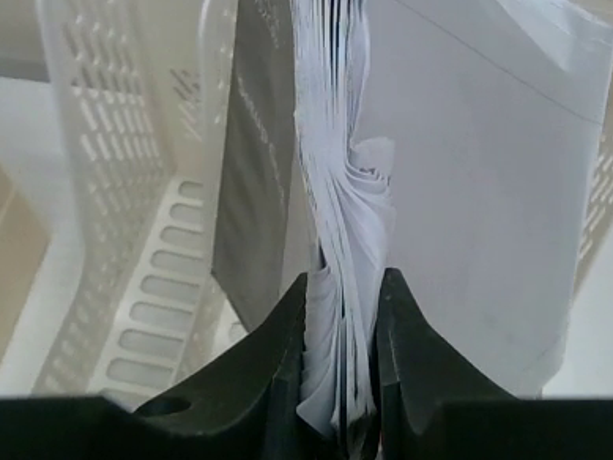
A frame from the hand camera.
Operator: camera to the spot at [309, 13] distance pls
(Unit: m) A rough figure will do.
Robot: 0.14 meters.
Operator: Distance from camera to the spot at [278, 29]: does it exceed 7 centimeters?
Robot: Yep.
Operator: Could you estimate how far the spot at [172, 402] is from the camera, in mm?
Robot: 78 millimeters.
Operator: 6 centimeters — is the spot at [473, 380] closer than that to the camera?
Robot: Nope.
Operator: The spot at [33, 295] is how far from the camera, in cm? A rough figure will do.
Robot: 52 centimeters.
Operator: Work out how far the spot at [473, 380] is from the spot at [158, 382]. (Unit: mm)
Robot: 433 millimeters.
